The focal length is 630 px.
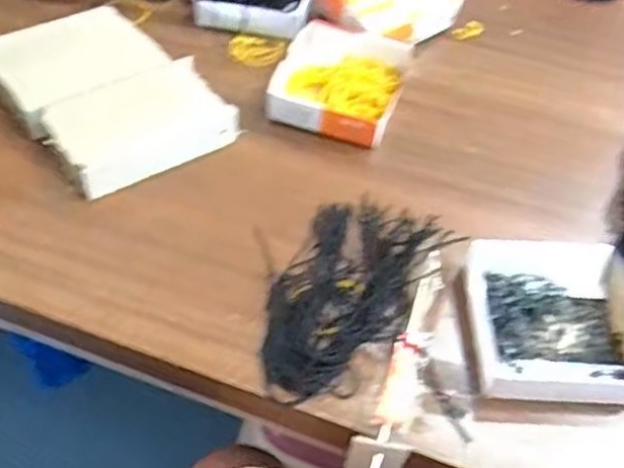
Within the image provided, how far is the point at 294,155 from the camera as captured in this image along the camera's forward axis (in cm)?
52.0

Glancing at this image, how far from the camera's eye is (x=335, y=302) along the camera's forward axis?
16.73 inches

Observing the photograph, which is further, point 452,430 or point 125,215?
point 125,215

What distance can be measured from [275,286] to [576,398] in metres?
0.206

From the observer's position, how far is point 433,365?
404 mm

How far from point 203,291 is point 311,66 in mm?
241

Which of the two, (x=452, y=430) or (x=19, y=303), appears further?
(x=19, y=303)

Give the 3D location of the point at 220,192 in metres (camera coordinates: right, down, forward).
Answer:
(-0.071, -0.032, 0.484)

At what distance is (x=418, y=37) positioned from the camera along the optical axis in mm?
609

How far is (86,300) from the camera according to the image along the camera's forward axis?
16.54 inches

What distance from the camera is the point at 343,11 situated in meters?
0.593

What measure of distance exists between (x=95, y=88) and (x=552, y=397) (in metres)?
0.408

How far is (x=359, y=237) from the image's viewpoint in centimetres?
46.7

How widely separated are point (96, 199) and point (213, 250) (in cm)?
10.0

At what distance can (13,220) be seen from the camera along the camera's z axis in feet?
1.516

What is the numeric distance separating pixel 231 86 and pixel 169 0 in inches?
5.75

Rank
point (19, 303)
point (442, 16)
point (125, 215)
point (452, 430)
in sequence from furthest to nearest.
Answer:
1. point (442, 16)
2. point (125, 215)
3. point (19, 303)
4. point (452, 430)

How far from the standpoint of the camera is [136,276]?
0.438 metres

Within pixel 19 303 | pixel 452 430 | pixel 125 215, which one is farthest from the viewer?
pixel 125 215

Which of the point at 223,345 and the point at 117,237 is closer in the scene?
the point at 223,345

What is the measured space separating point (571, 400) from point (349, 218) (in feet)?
0.637

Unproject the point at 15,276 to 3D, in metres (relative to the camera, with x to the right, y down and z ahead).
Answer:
(-0.206, 0.029, 0.433)

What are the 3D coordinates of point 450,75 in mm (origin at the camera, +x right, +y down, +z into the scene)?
(131, -151, 605)
